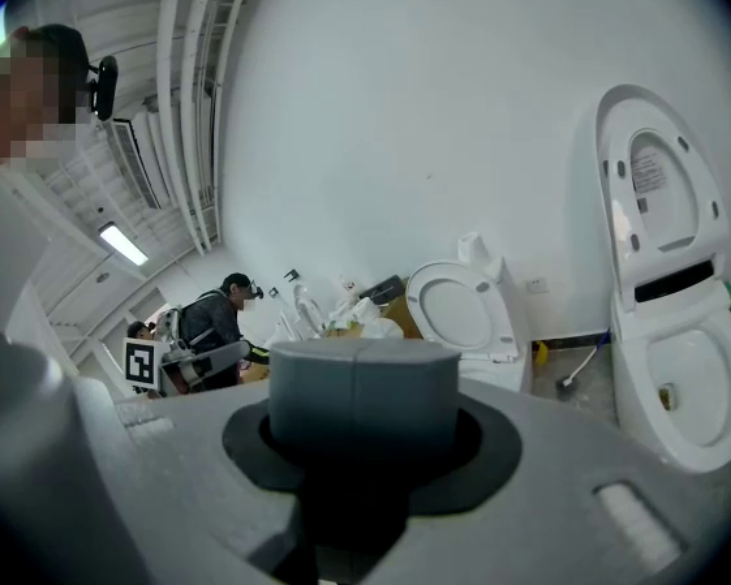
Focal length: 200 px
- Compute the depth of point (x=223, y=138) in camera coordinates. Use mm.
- 1320 millimeters
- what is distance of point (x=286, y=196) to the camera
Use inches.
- 51.5 inches
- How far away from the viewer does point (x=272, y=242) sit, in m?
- 1.913 meters
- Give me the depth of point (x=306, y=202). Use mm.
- 1214 millimeters
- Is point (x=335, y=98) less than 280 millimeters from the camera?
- No
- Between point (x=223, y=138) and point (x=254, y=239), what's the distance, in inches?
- 46.6 inches
